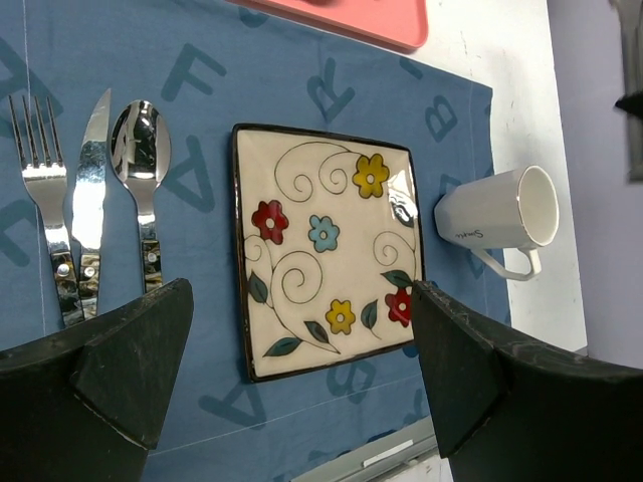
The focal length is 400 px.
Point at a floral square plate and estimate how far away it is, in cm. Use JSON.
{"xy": [329, 233], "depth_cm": 37.5}
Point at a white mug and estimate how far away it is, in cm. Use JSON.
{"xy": [507, 210], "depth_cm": 38.9}
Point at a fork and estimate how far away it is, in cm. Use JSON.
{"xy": [43, 176], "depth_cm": 25.6}
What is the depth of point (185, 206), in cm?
30.8
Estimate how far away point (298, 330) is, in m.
0.346
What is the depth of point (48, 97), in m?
0.262
